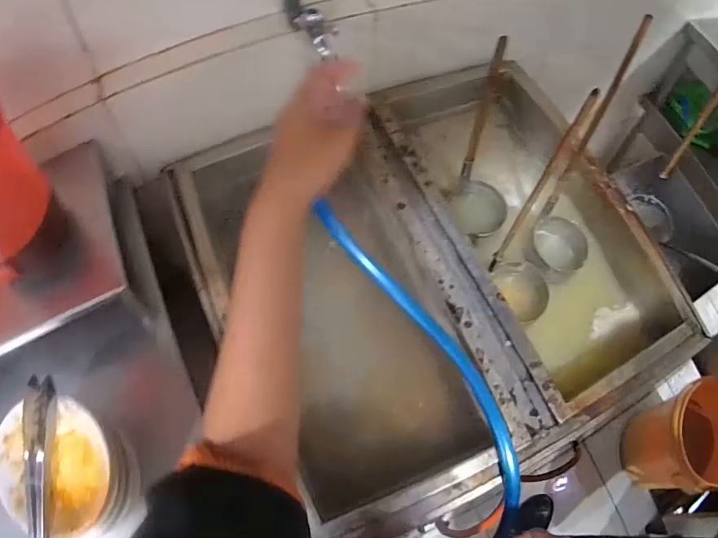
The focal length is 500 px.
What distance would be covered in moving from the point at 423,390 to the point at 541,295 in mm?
230

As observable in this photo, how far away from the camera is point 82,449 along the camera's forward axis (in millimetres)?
459

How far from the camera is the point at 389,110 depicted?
76.5cm

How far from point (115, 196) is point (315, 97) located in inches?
17.57

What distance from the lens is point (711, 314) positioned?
5.155 feet

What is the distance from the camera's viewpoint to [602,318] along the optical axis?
0.73 m

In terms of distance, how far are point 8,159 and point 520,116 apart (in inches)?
31.44

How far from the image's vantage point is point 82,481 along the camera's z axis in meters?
0.45

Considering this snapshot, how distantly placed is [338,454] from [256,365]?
417 mm

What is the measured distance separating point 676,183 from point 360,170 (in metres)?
0.78

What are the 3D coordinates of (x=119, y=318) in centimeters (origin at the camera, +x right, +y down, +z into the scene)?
(-30.7, 6.1, 59.3)

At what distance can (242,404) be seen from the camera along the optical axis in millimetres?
340

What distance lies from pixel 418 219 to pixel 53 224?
0.49 m

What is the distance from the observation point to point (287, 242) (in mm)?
347

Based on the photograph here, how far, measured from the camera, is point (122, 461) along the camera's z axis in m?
0.45

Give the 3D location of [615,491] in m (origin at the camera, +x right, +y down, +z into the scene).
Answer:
(0.785, 0.672, 1.281)

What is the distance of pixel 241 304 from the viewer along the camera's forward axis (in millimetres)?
358

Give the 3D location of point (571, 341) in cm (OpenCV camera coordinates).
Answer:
(32.8, 11.0, 72.4)
